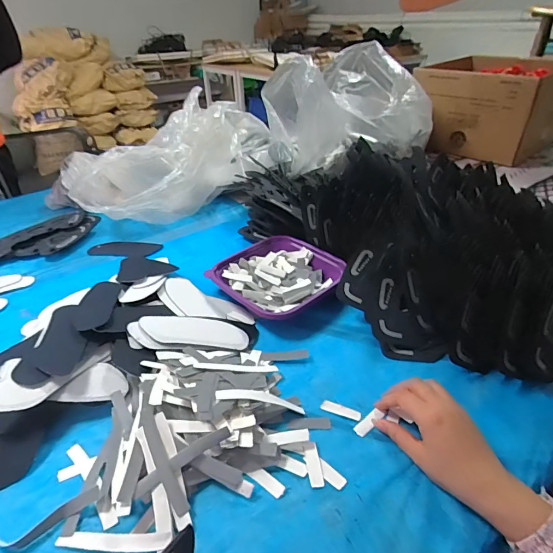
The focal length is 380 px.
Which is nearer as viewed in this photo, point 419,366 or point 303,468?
point 303,468

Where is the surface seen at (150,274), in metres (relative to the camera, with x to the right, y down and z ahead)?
(-0.211, -0.004, 0.642)

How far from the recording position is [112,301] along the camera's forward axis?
554 mm

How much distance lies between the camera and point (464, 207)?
58.7 cm

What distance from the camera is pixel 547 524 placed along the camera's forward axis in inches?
11.79

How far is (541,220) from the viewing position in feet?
1.95

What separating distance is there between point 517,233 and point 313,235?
1.028 feet

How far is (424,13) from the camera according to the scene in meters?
2.18

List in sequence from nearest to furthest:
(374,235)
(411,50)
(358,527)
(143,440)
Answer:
(358,527) < (143,440) < (374,235) < (411,50)

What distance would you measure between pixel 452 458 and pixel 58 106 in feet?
9.40

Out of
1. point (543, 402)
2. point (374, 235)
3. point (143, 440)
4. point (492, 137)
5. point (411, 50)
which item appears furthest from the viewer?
point (411, 50)

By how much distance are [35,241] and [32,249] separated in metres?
0.03

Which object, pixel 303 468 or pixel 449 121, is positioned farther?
pixel 449 121

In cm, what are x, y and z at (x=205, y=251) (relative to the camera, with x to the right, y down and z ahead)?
(-13.6, -4.9, 73.2)

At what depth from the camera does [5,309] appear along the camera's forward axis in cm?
60.8

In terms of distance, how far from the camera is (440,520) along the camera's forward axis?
0.34m

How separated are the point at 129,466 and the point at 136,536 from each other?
0.192 feet

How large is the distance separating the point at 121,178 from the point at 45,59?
6.963 ft

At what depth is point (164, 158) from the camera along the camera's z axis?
81.4cm

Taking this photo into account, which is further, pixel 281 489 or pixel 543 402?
pixel 543 402

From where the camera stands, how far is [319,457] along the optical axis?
1.294ft

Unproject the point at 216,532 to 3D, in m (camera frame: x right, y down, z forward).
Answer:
(-0.054, 0.230, 0.344)

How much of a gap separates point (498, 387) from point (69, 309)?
0.57m
